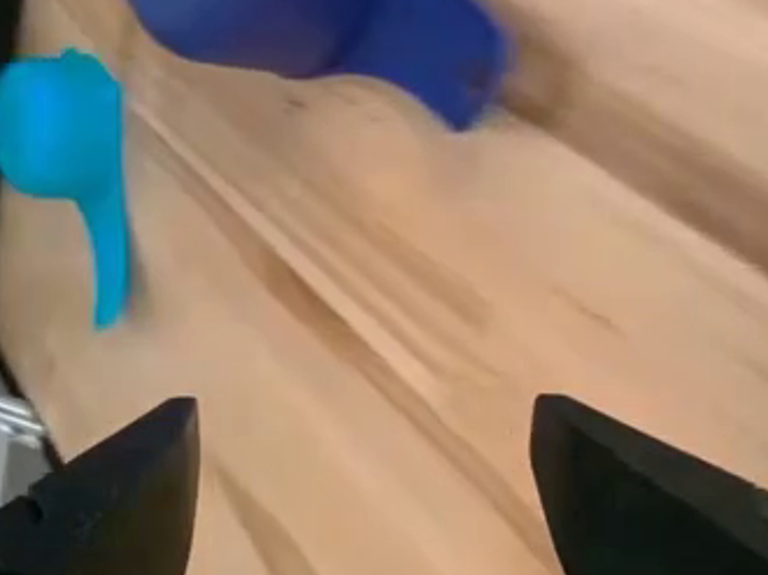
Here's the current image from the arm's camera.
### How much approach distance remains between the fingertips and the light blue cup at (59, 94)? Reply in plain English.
Moving straight along its axis, the tool tip reaches the level of the light blue cup at (59, 94) after 252 mm.

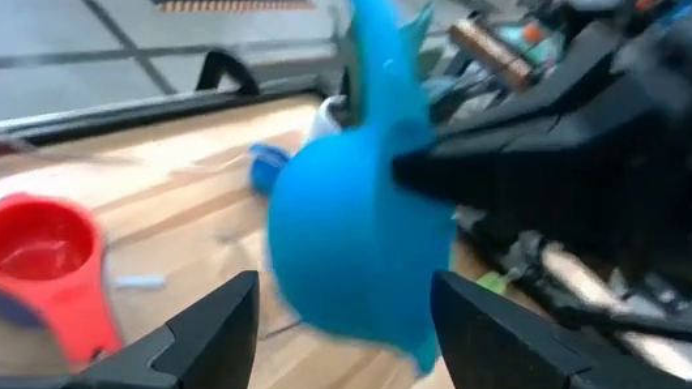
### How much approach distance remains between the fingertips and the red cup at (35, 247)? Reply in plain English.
Moving straight along its axis, the tool tip reaches the level of the red cup at (35, 247) after 203 mm.

